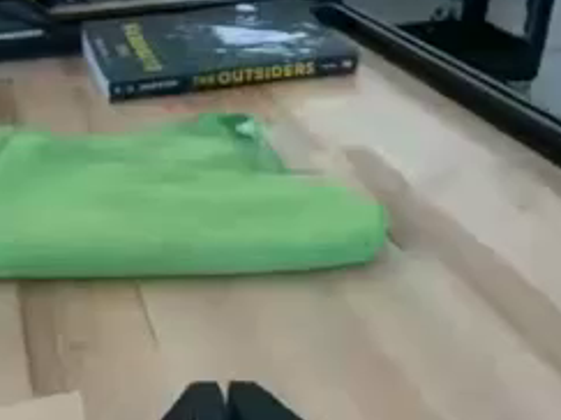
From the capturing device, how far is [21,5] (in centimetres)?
72.6

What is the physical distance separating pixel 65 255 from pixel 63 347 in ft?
0.191

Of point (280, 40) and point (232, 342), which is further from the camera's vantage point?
point (280, 40)

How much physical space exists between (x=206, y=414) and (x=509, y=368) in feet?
0.861

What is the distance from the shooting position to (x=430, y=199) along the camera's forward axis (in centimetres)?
46.2

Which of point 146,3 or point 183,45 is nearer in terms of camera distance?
point 183,45

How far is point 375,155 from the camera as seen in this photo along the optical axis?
1.688ft

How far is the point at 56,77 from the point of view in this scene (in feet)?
2.127

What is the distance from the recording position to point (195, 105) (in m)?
0.592

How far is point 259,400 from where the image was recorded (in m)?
0.095

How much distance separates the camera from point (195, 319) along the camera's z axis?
0.346 m

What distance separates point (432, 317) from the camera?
0.356m

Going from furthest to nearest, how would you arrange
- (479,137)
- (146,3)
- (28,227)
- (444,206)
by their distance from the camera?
1. (146,3)
2. (479,137)
3. (444,206)
4. (28,227)

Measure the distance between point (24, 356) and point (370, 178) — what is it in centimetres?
25.2

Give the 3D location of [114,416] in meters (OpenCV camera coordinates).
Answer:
(-0.065, 0.081, 0.285)

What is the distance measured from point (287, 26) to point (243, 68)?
0.111m

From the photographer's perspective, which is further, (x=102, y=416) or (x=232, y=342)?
(x=232, y=342)

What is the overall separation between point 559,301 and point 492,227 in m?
0.072

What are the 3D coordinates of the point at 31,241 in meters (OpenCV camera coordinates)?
(-0.125, 0.015, 0.366)

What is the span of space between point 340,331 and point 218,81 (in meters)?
0.330

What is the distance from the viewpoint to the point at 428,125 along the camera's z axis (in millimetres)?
564

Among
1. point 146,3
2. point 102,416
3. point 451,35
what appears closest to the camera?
point 102,416

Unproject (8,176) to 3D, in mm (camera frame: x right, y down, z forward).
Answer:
(-159, -20, 426)
